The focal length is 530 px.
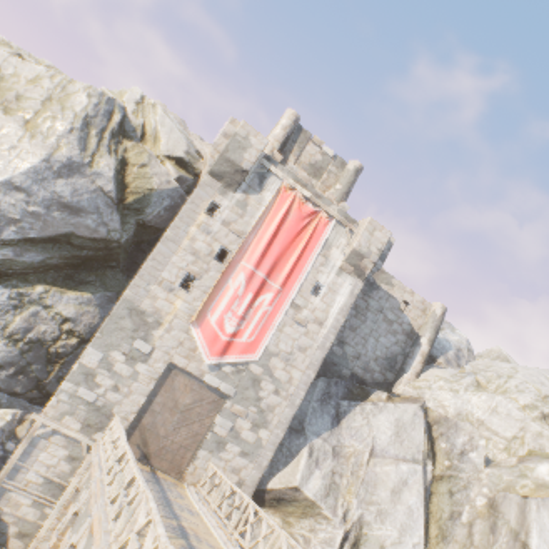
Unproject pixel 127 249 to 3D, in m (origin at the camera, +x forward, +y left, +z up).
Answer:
(25.59, 6.48, 1.09)

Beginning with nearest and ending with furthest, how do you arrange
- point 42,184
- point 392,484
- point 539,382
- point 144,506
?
point 144,506, point 42,184, point 392,484, point 539,382

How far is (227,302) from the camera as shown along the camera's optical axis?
23784 mm

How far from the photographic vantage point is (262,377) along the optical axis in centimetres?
2409

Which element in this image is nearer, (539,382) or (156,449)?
(156,449)

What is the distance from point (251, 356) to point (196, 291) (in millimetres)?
3725

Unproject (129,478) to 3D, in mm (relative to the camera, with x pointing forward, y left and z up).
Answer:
(12371, 3155, -4581)

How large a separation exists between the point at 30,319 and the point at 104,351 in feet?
10.3

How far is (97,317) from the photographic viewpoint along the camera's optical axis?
24034mm

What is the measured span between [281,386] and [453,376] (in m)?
10.9

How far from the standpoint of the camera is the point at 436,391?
92.9ft

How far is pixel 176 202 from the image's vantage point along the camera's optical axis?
84.6ft

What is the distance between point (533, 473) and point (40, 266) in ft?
78.4

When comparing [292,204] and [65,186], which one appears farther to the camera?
[292,204]

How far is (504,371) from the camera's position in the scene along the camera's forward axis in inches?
1206

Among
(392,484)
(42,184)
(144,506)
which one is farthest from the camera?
(392,484)

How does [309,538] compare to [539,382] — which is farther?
[539,382]

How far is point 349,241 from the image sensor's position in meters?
26.2

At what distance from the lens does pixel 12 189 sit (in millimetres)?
21869

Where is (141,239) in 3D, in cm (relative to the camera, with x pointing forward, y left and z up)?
(2595, 598, 157)

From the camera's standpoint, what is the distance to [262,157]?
2538 cm

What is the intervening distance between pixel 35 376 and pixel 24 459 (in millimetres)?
3354

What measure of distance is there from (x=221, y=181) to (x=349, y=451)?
14172mm
